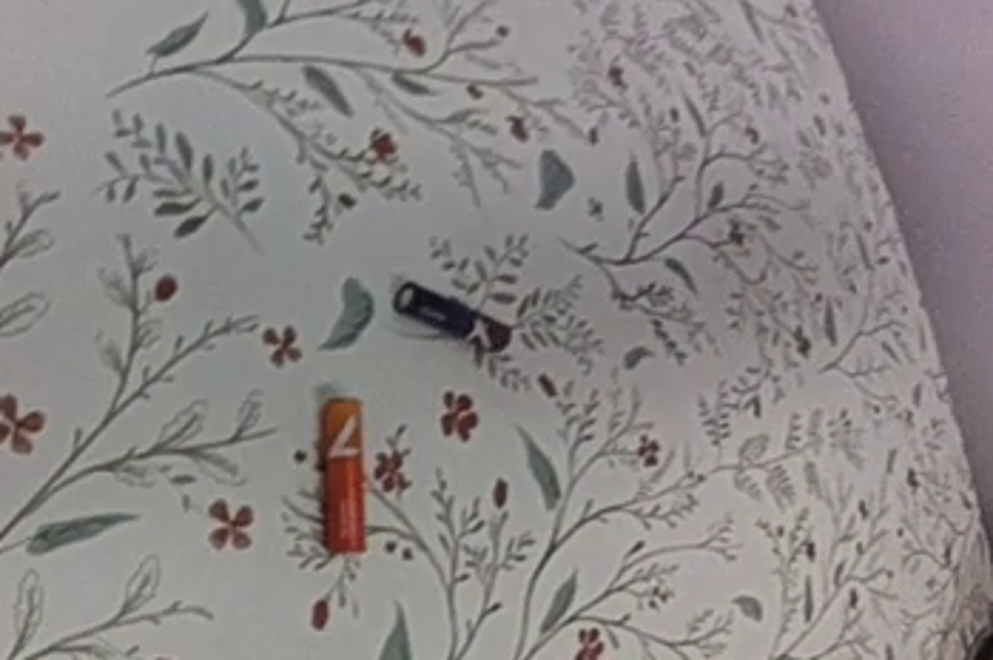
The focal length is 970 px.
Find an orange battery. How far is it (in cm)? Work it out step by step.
Pixel: (345, 450)
Opposite edges: (341, 399), (347, 552)
Span in the image = sqrt((347 - 341)**2 + (552 - 399)**2) = 153 px
Actual span ~ 4.3 cm
Depth = focal length * actual span / span in the image = 970 * 4.3 / 153 = 27.3 cm
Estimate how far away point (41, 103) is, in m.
0.244
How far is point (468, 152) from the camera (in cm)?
34.9
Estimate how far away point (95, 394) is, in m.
0.233
